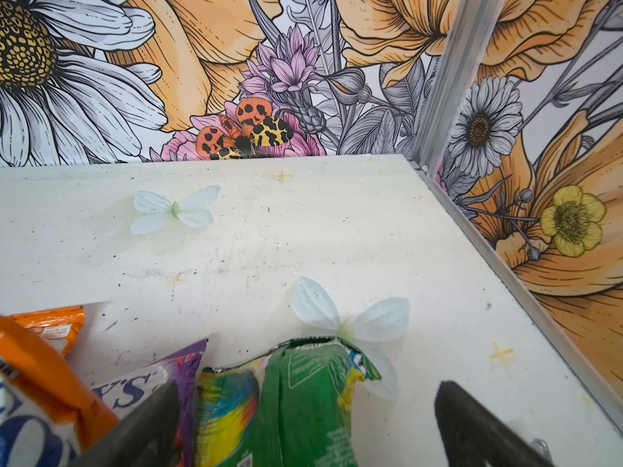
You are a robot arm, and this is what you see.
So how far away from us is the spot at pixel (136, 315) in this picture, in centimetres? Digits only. 21.2
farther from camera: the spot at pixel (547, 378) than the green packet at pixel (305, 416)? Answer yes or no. Yes
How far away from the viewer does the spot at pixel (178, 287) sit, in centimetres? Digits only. 23.3
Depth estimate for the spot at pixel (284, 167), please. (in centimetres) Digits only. 39.4
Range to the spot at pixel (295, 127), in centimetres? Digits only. 42.6
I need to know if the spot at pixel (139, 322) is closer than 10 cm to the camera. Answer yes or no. No
